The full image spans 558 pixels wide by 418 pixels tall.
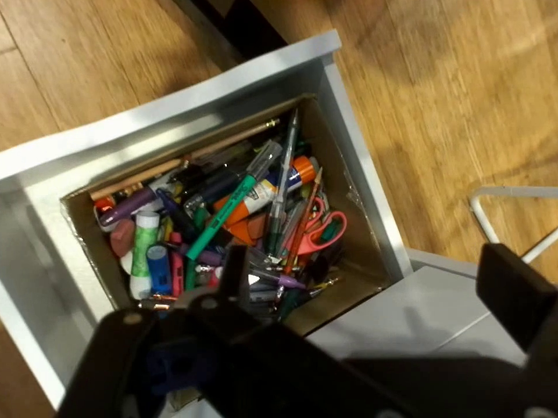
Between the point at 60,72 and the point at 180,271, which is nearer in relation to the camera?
the point at 180,271

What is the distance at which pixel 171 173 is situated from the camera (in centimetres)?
38.9

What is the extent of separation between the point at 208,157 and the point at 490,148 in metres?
0.83

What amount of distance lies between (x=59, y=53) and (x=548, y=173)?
3.621 feet

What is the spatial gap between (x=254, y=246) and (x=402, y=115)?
0.62 metres

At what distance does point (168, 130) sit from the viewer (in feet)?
1.38

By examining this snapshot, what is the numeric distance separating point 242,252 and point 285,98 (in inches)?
12.94

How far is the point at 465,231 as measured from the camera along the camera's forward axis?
987 millimetres

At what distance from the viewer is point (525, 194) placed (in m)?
0.87

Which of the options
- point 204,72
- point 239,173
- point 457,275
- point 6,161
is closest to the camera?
point 6,161

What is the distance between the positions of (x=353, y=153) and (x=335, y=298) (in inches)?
5.46

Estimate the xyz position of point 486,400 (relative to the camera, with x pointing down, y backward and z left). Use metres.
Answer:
(0.037, -0.082, -0.040)

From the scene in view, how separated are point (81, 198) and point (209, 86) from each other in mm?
138

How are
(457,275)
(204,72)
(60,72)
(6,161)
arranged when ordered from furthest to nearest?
(204,72), (60,72), (457,275), (6,161)

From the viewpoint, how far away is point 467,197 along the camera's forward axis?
980 mm

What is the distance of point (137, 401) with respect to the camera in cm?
8.7

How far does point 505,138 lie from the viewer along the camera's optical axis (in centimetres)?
100.4

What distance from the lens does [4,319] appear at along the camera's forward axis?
29.2 cm

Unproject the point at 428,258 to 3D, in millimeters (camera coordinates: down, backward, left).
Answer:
(48, -406, -143)

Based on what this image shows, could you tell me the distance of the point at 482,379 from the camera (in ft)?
0.29

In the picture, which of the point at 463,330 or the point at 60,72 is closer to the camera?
the point at 463,330

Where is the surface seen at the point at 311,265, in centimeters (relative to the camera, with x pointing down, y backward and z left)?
(5.7, -43.0, -3.3)

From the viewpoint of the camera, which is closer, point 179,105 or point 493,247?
point 493,247
